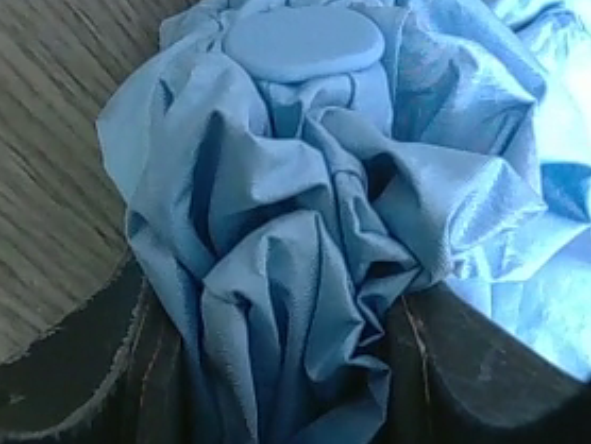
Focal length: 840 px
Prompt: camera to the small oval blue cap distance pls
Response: That's 122mm.

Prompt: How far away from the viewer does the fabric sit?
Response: The depth is 138mm.

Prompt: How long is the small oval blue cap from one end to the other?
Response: Somewhere around 24mm.

